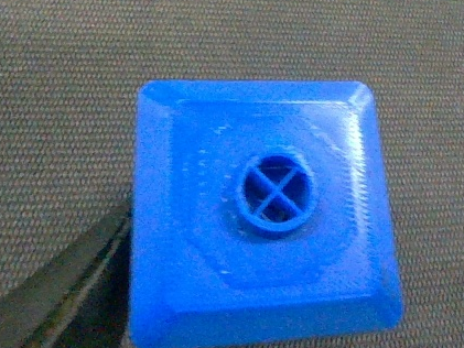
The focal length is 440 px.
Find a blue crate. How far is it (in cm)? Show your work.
Location: (265, 236)
Edges: (246, 81), (268, 340)
Size in the image = √((268 - 246)² + (340 - 81)²) = 260 px
True size ≈ 4.5 cm
Depth = focal length × true size / size in the image = 440 × 4.5 / 260 = 7.6 cm
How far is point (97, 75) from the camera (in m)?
0.14
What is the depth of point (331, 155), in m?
0.08
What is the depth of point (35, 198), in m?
0.12
